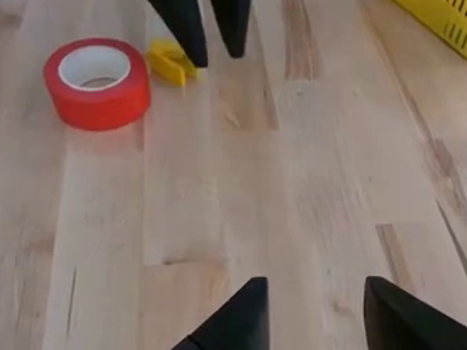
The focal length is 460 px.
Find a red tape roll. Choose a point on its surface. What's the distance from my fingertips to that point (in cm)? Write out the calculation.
Where the fingertips would meet: pixel (326, 304), depth ≈ 10.9 cm
Red tape roll: pixel (101, 60), depth ≈ 29.3 cm
Ahead = object depth − fingertip depth = 29.3 − 10.9 = 18.4 cm
Right of the fingertips ≈ -12.8 cm
Down from the fingertips ≈ -12.6 cm
Distance = √(ahead² + right² + down²) = √(18.4² + (-12.8)² + (-12.6)²) = 25.7 cm
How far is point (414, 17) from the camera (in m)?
0.382
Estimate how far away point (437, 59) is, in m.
0.358
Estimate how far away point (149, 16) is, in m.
0.352
